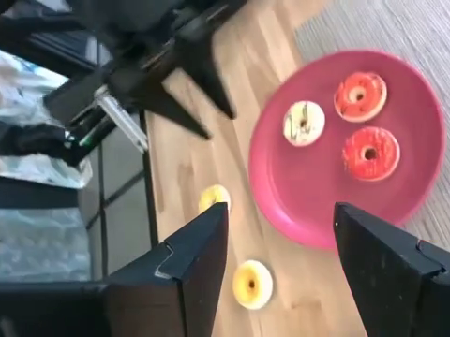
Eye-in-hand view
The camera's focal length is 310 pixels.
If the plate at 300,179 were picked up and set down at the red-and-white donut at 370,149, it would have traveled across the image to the right.
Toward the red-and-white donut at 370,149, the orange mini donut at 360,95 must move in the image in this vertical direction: down.
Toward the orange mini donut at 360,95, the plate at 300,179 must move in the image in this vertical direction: up.
